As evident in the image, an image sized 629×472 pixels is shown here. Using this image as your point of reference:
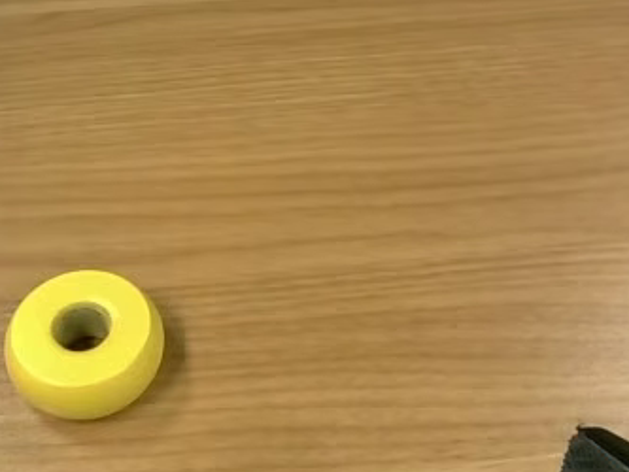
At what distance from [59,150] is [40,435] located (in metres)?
0.131

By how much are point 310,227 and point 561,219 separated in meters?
0.097

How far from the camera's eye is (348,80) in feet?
1.138

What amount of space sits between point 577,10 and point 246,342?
273mm

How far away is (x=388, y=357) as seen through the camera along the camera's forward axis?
0.247 metres

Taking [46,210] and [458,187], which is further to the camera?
[458,187]

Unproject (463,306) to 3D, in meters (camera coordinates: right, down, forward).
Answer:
(0.050, 0.024, 0.265)

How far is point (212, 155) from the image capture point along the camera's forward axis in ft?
0.998

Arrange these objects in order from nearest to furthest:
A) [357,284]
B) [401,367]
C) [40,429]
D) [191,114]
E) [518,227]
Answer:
[40,429]
[401,367]
[357,284]
[518,227]
[191,114]

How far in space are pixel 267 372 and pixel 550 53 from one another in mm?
231

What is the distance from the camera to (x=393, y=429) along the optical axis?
0.231 meters

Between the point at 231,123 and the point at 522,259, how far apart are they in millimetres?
131

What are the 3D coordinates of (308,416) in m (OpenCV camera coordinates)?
(-0.002, 0.055, 0.230)

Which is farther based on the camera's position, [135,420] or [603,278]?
[603,278]

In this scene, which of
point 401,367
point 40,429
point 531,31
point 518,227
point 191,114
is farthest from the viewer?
point 531,31

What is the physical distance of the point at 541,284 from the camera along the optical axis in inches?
10.83

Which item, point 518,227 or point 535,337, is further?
point 518,227

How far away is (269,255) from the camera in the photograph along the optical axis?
0.889 ft

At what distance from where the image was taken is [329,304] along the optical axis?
259mm

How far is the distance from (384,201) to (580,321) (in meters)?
0.081

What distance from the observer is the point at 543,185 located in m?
0.310

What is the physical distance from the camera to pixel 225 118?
321mm

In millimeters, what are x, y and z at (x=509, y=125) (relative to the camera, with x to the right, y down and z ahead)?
(84, -49, 334)
